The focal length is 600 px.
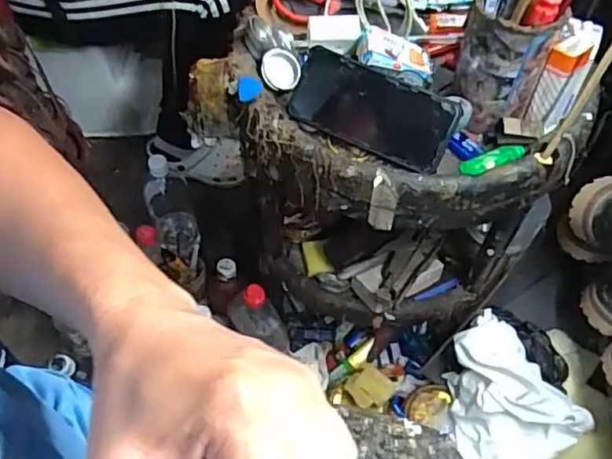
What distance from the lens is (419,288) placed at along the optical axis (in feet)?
2.631

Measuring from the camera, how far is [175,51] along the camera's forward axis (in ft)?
3.386

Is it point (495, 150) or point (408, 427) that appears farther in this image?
point (495, 150)

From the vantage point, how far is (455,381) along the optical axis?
0.860 meters

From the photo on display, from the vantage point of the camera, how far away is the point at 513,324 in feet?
2.797

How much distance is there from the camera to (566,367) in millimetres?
837

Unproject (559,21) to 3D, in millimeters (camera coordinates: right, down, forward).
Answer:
(224, -183, 531)

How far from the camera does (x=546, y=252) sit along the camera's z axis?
3.076ft

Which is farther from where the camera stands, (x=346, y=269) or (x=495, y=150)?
(x=346, y=269)

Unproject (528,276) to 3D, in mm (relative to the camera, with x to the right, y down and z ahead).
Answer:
(343, 72, 928)

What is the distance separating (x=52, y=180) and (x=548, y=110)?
0.466 meters

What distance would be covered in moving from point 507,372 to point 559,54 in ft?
1.396

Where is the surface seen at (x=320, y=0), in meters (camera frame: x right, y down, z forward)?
(0.016, -0.266, 0.701)

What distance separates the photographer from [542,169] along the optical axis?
57.7cm

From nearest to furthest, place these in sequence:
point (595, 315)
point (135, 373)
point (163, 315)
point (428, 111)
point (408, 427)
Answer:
point (135, 373) < point (163, 315) < point (408, 427) < point (428, 111) < point (595, 315)

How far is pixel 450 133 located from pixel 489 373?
37.1 cm

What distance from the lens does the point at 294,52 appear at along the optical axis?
679 millimetres

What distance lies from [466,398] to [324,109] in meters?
0.470

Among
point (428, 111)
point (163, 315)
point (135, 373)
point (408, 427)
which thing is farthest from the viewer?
point (428, 111)

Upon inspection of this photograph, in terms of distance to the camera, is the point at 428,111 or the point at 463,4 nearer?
the point at 428,111

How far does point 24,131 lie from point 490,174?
0.400 m

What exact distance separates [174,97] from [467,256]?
61.9cm

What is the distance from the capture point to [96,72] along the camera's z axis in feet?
4.026
